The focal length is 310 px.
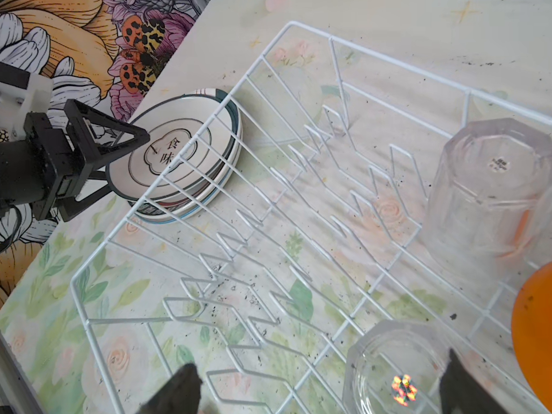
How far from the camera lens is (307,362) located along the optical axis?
278 millimetres

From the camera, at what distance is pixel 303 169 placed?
0.386 metres

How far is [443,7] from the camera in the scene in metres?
0.380

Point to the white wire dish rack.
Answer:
(364, 52)

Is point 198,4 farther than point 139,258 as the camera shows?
Yes

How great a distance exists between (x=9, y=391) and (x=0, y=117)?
36.8 centimetres

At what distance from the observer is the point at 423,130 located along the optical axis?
329 mm

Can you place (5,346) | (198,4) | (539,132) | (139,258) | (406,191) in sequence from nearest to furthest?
(539,132) < (406,191) < (139,258) < (5,346) < (198,4)

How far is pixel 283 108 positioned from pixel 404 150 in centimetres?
19.3

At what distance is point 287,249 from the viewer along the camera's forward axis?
1.175 feet

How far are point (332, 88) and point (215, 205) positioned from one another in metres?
0.219

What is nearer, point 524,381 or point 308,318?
point 524,381

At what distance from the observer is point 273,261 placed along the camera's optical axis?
14.22 inches

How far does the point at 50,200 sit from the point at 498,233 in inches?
15.65

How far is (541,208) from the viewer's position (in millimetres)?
167

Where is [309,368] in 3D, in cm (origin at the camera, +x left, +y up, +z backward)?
(-3.2, -13.6, -28.0)

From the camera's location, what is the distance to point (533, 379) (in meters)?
0.185

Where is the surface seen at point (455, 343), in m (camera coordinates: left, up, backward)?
(-0.152, -0.107, -0.243)
